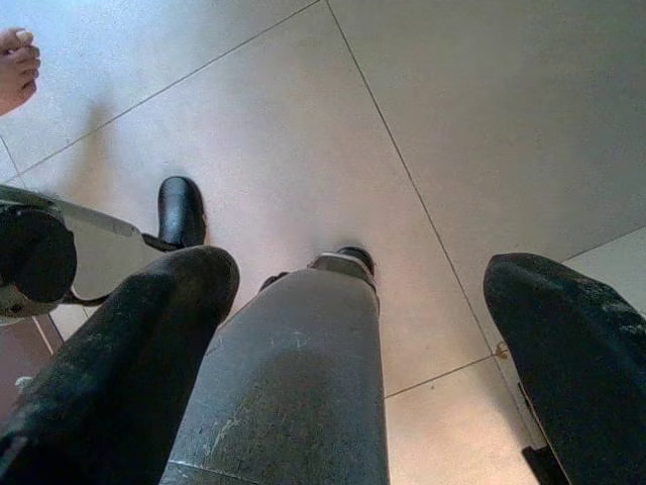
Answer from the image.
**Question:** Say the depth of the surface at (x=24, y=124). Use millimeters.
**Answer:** Approx. 666 mm.

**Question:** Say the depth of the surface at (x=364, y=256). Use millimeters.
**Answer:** Approx. 616 mm.

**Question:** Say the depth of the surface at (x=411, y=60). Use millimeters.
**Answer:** Approx. 570 mm.

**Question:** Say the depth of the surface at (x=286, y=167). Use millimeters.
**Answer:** Approx. 622 mm.

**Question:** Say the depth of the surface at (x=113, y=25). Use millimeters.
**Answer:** Approx. 622 mm.

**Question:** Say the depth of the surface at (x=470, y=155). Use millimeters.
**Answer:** Approx. 583 mm.

